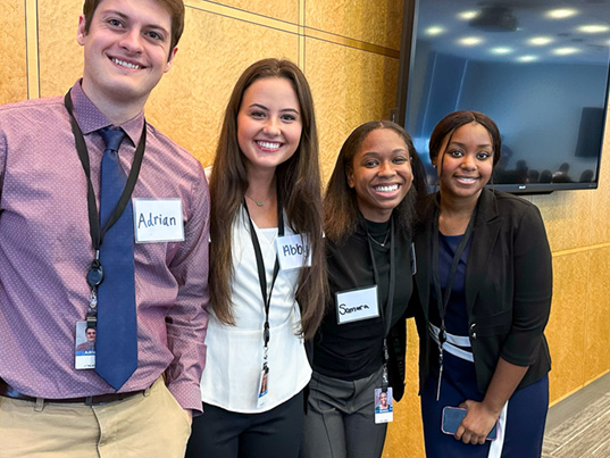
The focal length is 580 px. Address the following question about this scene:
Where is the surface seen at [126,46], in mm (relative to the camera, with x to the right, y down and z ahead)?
(-377, -386, 1198)

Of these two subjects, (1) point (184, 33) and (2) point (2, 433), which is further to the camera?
(1) point (184, 33)

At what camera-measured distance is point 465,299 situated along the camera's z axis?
192 centimetres

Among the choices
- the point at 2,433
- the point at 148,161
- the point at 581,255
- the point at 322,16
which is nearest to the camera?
the point at 2,433

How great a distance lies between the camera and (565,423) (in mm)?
4142

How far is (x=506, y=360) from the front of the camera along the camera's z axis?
1930 millimetres

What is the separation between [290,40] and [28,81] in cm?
104

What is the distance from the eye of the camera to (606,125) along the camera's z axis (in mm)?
4342

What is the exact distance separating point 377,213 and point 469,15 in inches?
49.7

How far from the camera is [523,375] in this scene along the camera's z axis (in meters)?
1.95

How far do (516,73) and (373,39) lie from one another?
922 mm

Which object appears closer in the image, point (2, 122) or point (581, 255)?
point (2, 122)

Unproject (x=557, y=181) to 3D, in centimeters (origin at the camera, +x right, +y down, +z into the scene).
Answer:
(148, -28, 358)

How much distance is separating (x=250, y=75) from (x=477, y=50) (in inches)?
60.3

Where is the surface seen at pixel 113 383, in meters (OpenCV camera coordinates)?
(-0.40, 0.32, 1.17)

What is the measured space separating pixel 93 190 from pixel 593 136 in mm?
3505

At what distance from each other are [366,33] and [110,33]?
155 cm

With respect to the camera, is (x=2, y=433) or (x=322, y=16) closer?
(x=2, y=433)

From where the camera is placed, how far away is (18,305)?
1137 mm

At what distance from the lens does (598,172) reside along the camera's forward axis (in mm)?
3964

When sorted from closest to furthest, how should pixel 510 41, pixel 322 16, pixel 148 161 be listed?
pixel 148 161 → pixel 322 16 → pixel 510 41

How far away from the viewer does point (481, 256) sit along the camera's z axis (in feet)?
6.28

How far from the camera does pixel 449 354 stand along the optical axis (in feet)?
6.60
